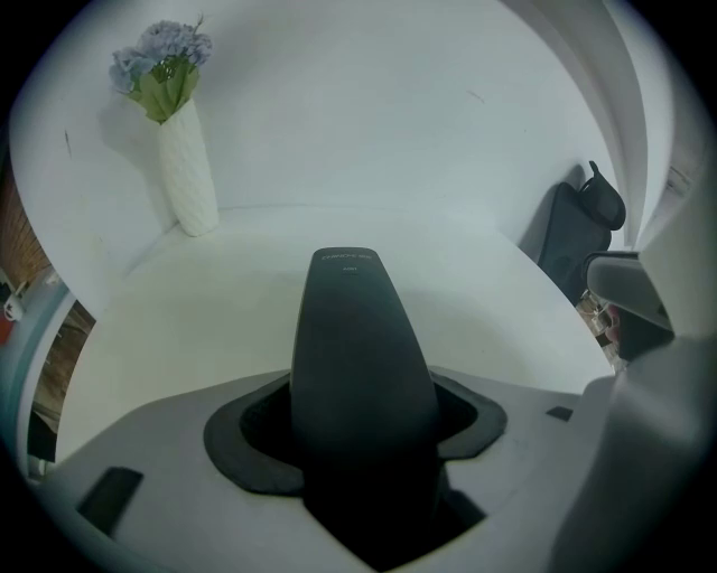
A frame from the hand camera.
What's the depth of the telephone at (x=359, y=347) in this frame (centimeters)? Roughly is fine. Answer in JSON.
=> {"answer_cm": 9}
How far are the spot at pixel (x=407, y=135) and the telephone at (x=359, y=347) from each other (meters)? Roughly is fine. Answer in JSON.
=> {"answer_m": 0.35}
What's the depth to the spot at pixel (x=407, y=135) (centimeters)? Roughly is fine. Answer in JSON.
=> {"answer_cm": 24}
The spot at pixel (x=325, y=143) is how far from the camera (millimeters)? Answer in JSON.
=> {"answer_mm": 235}
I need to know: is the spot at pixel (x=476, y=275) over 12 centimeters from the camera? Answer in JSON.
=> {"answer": true}
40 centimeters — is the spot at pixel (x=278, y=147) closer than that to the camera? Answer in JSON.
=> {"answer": true}
